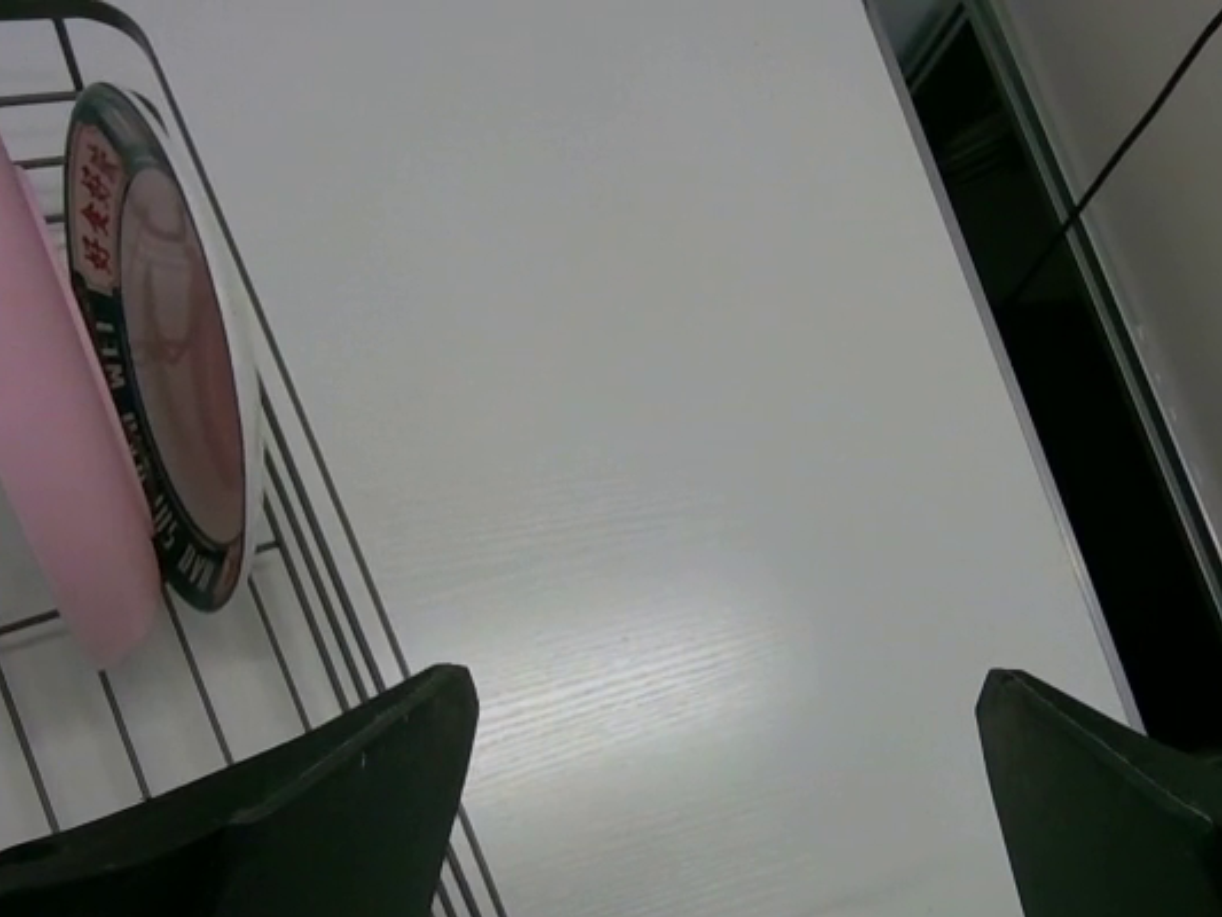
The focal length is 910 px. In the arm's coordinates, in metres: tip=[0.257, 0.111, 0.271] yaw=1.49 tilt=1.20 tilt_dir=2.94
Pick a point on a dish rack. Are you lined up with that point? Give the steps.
Dish rack: pixel (83, 743)
Where the gripper would land if lowered vertically: (534, 802)
Gap right in the picture ≈ -0.179 m
Gap up in the picture ≈ 0.020 m
Picture right, in the arm's axes = (cos(yaw), sin(yaw)) = (cos(1.49), sin(1.49)) = (0.081, 0.997)
Picture up, in the arm's axes = (-sin(yaw), cos(yaw)) = (-0.997, 0.081)
Move = gap right × picture right + gap up × picture up = -0.179 × (0.081, 0.997) + 0.020 × (-0.997, 0.081) = (-0.034, -0.177) m
New position = tip + move = (0.257, 0.111) + (-0.034, -0.177) = (0.223, -0.066) m
Distance to move = √((-0.034)² + (-0.177)²) = 0.180 m
Lined up (within 0.02 m)? 0.180 ≥ 0.02, so no
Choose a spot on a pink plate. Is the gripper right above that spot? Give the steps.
Pink plate: pixel (53, 434)
Where the gripper would land if lowered vertically: (534, 802)
Gap right in the picture ≈ -0.146 m
Gap up in the picture ≈ 0.079 m
Picture right, in the arm's axes = (cos(yaw), sin(yaw)) = (cos(1.49), sin(1.49)) = (0.081, 0.997)
Picture up, in the arm's axes = (-sin(yaw), cos(yaw)) = (-0.997, 0.081)
Move = gap right × picture right + gap up × picture up = -0.146 × (0.081, 0.997) + 0.079 × (-0.997, 0.081) = (-0.091, -0.139) m
New position = tip + move = (0.257, 0.111) + (-0.091, -0.139) = (0.166, -0.028) m
Distance to move = √((-0.091)² + (-0.139)²) = 0.166 m
Lined up (within 0.02 m)? 0.166 ≥ 0.02, so no
